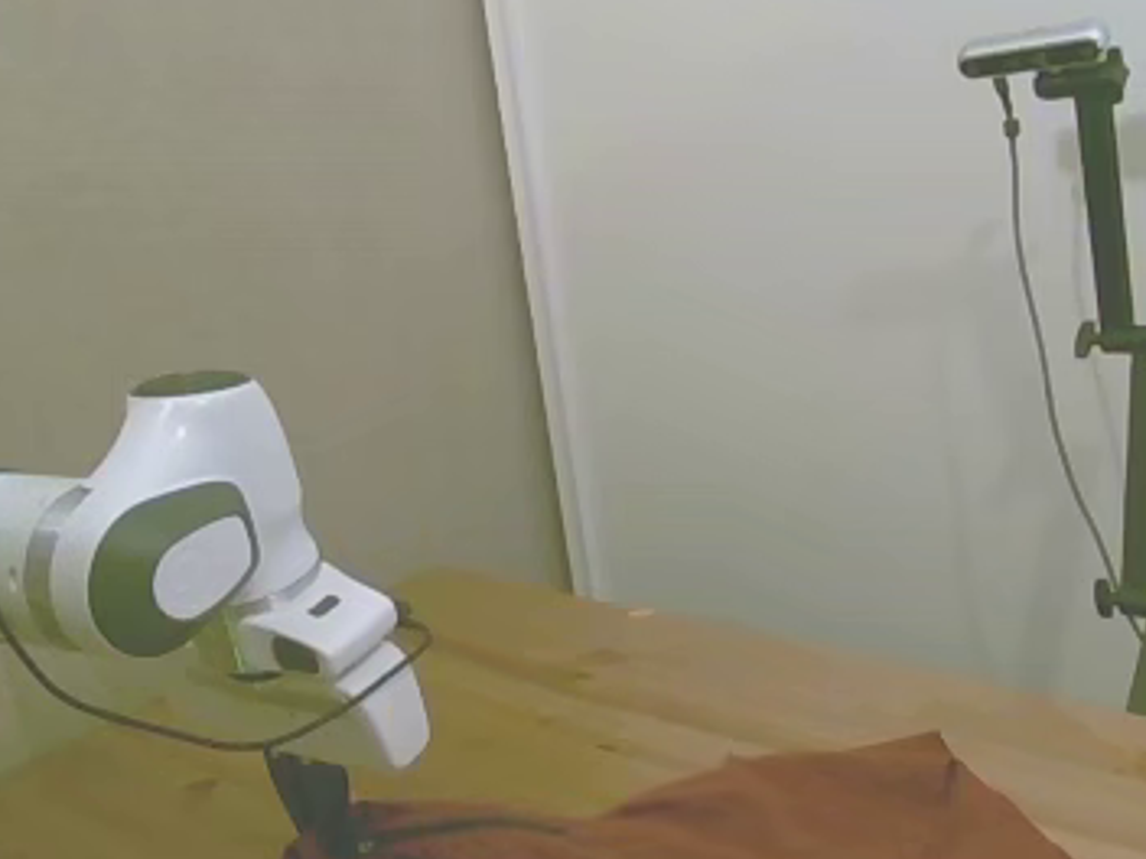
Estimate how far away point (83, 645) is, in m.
0.675
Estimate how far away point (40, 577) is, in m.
0.661
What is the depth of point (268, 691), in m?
0.810
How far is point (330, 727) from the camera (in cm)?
79.0
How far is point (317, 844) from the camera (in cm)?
86.4
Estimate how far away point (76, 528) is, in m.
0.660
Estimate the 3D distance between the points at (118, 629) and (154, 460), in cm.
9.3
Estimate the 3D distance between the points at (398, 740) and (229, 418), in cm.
21.8
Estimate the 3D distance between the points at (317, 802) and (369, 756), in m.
0.088
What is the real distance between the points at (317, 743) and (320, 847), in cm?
10.8
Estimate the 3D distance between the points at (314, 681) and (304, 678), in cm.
0.7
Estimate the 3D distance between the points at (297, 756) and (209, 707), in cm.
6.9
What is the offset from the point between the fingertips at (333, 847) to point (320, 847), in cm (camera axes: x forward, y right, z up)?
-0.9, -0.7, 0.3
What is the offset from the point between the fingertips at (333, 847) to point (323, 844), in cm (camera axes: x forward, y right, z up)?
-1.6, -0.3, 0.8
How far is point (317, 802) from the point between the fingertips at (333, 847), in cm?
5.3
